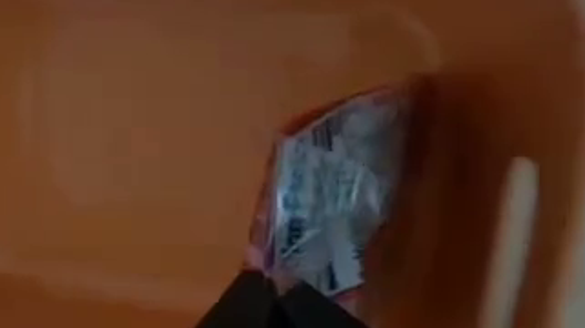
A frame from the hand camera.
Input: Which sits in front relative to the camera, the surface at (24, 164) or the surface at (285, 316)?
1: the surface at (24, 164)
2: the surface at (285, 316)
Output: 2: the surface at (285, 316)
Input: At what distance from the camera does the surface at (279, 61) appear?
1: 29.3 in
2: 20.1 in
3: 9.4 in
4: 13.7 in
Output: 3: 9.4 in
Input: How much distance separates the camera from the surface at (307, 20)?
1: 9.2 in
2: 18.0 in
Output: 1: 9.2 in
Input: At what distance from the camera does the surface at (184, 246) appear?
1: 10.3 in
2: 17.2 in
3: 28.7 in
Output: 1: 10.3 in
